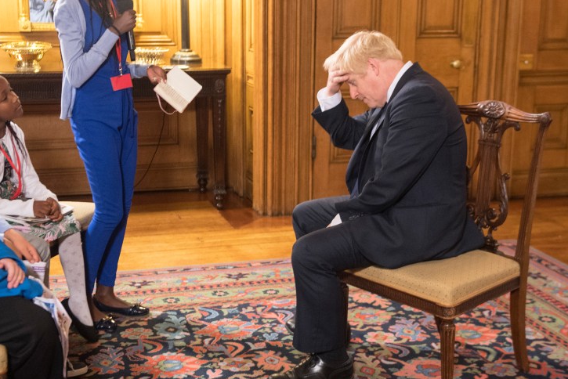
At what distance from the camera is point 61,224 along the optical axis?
3.04 meters

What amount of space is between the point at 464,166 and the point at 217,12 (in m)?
3.08

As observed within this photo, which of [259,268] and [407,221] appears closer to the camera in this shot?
[407,221]

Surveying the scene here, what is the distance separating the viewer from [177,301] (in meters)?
3.72

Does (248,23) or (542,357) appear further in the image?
(248,23)

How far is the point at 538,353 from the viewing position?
10.6ft

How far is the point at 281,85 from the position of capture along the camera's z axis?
16.5ft

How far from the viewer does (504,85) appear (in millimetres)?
5327

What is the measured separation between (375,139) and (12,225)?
1.34 meters

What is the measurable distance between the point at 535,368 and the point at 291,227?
2.16 meters

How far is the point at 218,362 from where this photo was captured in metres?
3.12

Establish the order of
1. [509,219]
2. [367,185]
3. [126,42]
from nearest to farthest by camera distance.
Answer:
[367,185], [126,42], [509,219]

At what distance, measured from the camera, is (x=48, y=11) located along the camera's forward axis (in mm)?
5254

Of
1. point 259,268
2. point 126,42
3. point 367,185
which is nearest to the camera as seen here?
point 367,185

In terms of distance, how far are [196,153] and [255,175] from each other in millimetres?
761

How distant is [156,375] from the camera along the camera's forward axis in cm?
300

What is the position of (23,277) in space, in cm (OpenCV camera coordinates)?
(-75, 25, 235)

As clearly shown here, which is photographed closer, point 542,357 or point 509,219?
point 542,357

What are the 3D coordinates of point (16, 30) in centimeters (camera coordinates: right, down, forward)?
(-173, -103, 525)

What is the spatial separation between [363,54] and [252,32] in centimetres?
236

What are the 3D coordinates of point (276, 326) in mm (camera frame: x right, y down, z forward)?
(-33, 581, 3464)

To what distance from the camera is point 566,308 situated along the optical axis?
369 cm

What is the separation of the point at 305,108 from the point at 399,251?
2.44 m
